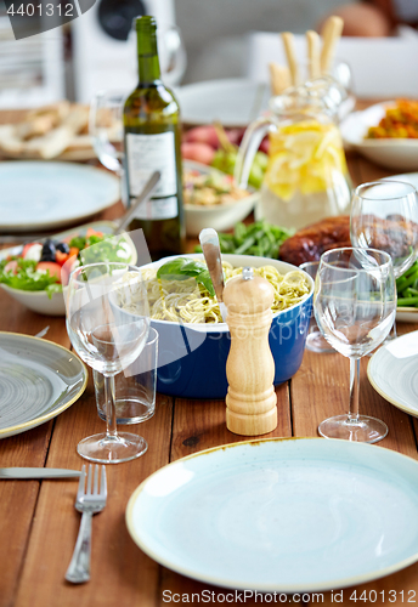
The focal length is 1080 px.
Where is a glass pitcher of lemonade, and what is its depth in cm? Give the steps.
Position in the image: (299, 158)
Endpoints: (295, 228), (305, 83)
Apparent size = √((305 - 295)² + (228 - 83)²) = 145 px
Physical size ≈ 20.0 cm
Distance from the camera = focal length × physical size / apparent size = 1080 × 20.0 / 145 = 149.0 cm
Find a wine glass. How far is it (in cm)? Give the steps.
Position in the image: (109, 342)
Endpoints: (105, 262), (112, 461)
Apparent size = √((112 - 105)² + (461 - 262)²) = 199 px
Physical size ≈ 18.2 cm
Distance from the camera = focal length × physical size / apparent size = 1080 × 18.2 / 199 = 98.8 cm
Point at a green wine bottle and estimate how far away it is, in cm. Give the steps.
Position in the image: (153, 149)
Endpoints: (143, 18), (163, 256)
Apparent size = √((163 - 143)² + (256 - 18)²) = 239 px
Physical size ≈ 31.1 cm
Distance from the camera = focal length × physical size / apparent size = 1080 × 31.1 / 239 = 140.5 cm
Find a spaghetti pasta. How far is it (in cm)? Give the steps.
Position in the image: (205, 305)
Endpoints: (148, 301), (309, 284)
Apparent size = √((309 - 148)² + (301 - 284)²) = 162 px
Physical size ≈ 17.0 cm
Distance from the camera = focal length × physical size / apparent size = 1080 × 17.0 / 162 = 113.3 cm
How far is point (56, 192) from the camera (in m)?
1.766
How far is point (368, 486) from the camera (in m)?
0.952
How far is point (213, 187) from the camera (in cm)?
165.1
